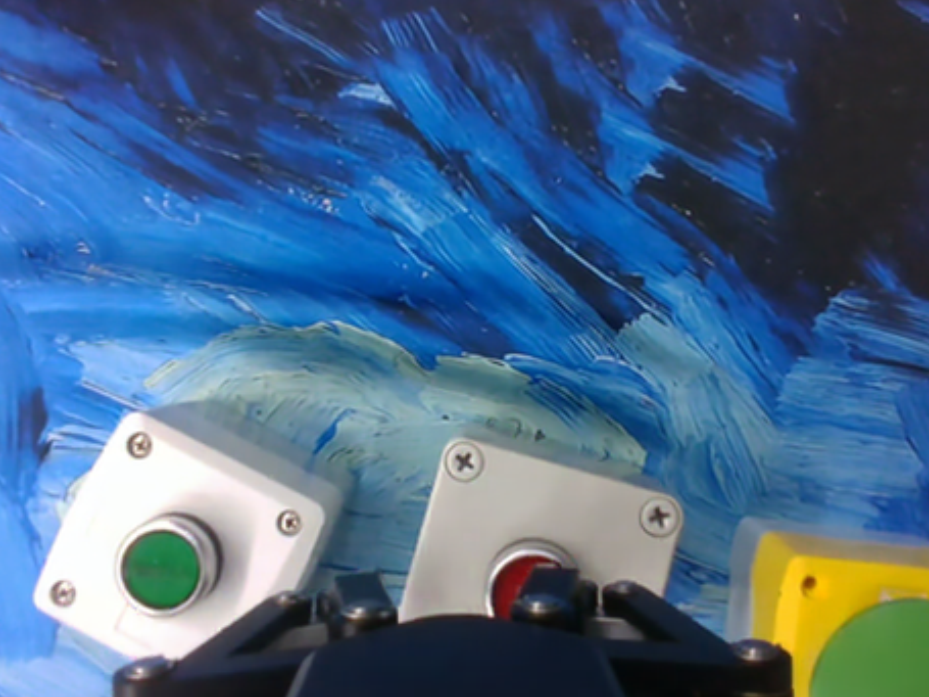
Q1. What's the camera's distance to the small green button @ x=162, y=561?
A1. ~268 mm.

Q2. Looking at the small green button @ x=162, y=561, how wide is it?
A2. ~23 mm.

